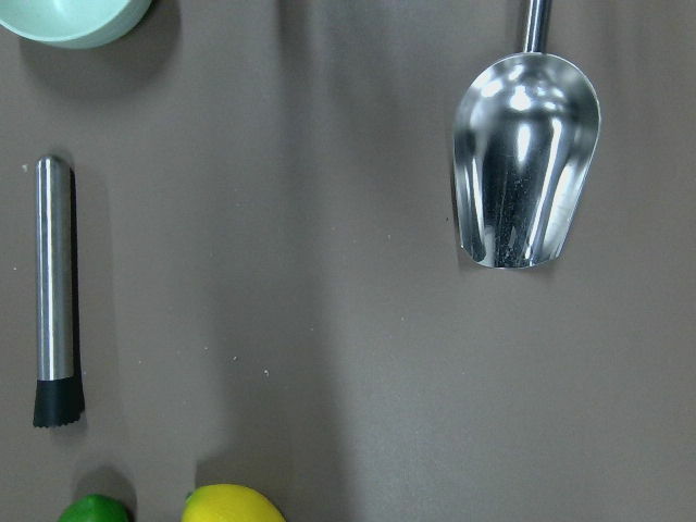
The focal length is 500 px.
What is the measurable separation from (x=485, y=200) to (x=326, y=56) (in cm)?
16.4

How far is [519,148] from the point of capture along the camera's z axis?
347mm

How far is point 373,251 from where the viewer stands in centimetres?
38.3

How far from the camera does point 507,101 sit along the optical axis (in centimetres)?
34.3

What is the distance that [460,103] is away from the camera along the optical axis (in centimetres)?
34.6

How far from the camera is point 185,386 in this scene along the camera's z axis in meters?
0.39

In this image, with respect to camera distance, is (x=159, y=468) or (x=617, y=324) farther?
(x=159, y=468)

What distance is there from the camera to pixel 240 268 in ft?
1.28

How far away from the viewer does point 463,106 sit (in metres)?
0.35

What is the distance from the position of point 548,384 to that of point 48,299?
38.2 centimetres

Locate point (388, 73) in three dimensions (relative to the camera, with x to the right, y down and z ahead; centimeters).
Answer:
(3.0, -14.1, 38.2)

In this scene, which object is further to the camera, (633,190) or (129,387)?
(129,387)

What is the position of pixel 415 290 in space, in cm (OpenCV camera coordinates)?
(5.0, 2.4, 38.1)

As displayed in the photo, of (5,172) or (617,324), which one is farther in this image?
(5,172)

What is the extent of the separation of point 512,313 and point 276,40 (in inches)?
10.85

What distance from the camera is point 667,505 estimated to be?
1.202 ft

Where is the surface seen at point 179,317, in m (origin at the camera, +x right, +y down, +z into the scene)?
(-0.133, 0.045, 0.395)

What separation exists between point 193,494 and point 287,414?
0.09 m

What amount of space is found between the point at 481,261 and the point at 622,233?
0.350 ft

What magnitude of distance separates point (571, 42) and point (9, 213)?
1.501ft

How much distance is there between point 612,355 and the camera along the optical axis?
0.37m
